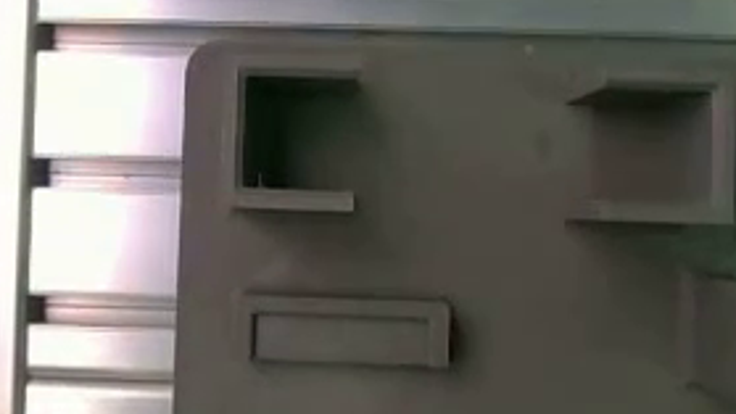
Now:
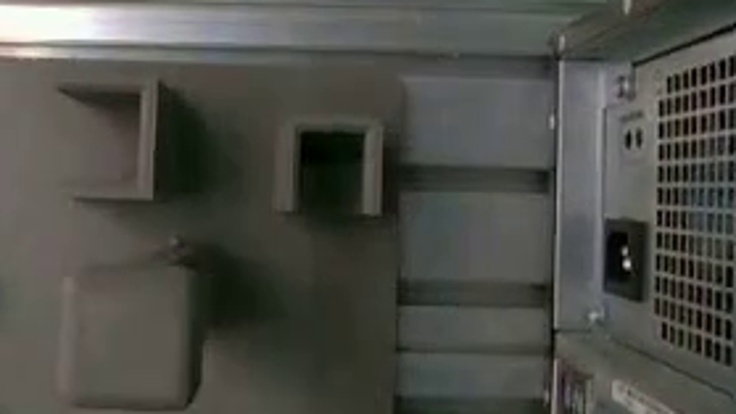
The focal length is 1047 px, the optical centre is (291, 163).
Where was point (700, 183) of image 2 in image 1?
out of view
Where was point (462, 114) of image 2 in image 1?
out of view
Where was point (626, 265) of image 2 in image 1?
out of view
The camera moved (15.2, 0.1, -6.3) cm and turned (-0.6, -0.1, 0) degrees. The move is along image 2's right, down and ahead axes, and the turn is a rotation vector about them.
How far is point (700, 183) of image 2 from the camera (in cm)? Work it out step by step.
Same point in image 1: out of view, so can't triangulate
Depth by eye ≈ 26.1 cm
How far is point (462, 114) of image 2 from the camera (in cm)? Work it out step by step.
Same point in image 1: out of view, so can't triangulate
Depth by eye ≈ 36.4 cm
